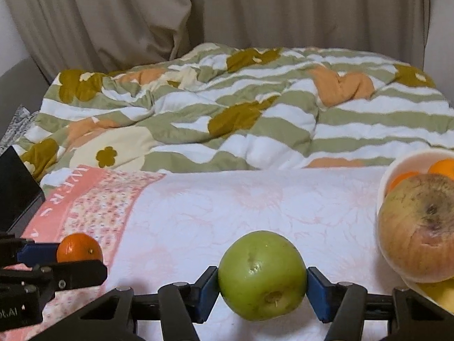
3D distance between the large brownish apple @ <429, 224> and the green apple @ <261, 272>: 9.4 cm
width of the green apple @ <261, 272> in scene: 4.4 cm
